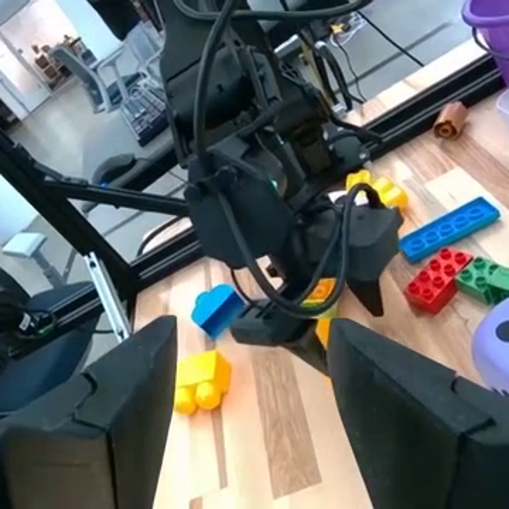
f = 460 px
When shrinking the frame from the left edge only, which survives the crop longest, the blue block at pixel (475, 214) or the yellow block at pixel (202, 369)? The blue block.
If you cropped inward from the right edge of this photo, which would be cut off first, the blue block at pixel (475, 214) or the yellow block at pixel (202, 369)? The blue block.
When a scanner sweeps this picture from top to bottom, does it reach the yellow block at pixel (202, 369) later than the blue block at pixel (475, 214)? Yes.
